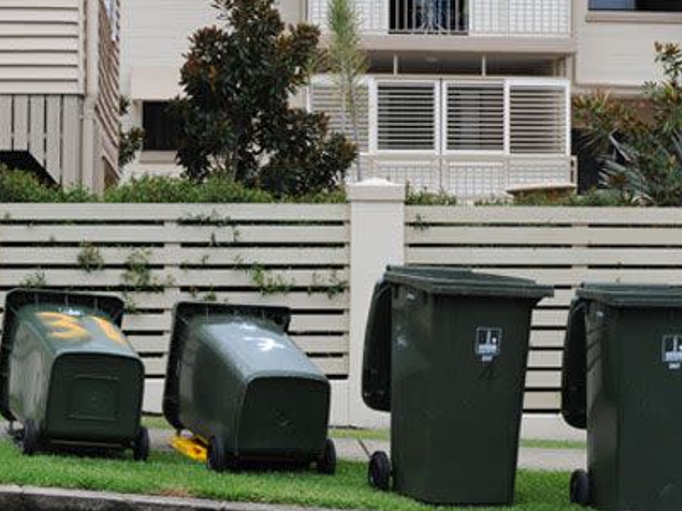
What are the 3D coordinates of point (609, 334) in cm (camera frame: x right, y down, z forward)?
(141, 42, 824)

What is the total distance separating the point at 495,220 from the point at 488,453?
12.9 ft

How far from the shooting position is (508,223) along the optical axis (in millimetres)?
12051

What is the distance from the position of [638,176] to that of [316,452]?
5936 millimetres

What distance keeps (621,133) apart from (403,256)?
4257mm

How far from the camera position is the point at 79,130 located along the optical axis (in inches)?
536

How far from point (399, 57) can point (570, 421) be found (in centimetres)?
1624

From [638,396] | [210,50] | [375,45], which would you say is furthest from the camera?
[375,45]

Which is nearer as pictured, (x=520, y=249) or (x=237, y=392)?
(x=237, y=392)

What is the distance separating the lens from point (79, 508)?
7.76 metres

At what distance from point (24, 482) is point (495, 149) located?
16.6m

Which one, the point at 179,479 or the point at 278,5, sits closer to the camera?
the point at 179,479

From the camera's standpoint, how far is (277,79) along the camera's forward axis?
15.3m

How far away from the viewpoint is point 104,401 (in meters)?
8.87

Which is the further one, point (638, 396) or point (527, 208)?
point (527, 208)

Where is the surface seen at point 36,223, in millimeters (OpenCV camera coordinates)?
(-2290, -238, 11632)

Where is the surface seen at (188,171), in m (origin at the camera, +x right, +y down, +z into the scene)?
(-1.52, -0.84, 15.52)

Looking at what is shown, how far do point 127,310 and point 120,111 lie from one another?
8.79 m

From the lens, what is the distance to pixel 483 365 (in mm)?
8333

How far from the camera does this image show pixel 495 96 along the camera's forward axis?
78.4 ft

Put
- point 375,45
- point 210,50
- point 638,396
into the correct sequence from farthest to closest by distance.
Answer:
1. point 375,45
2. point 210,50
3. point 638,396

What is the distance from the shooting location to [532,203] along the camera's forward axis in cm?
1281

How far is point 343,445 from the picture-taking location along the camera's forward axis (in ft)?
35.0
